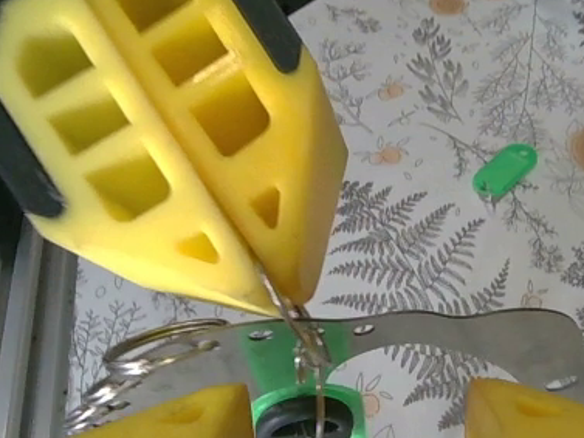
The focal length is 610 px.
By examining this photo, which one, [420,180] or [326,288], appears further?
[420,180]

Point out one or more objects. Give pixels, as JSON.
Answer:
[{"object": "keyring", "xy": [502, 344]}]

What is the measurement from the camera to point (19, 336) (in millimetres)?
344

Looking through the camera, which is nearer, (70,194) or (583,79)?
(70,194)

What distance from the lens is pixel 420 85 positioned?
0.406m

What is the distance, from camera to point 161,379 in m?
0.118

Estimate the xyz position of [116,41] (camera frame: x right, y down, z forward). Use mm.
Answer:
(-28, -28, 97)

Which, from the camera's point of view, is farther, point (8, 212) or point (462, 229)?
point (8, 212)

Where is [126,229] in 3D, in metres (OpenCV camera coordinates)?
(-0.025, 0.002, 0.095)

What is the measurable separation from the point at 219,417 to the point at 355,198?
28.5cm

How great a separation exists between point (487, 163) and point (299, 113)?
28.9 centimetres

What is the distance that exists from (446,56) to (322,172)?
13.83 inches

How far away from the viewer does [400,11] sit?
45.5cm

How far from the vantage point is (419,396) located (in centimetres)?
28.8

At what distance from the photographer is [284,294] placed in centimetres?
9.6

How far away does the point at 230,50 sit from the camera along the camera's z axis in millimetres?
98

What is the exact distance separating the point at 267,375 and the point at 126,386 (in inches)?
1.07

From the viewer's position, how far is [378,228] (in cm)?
34.5
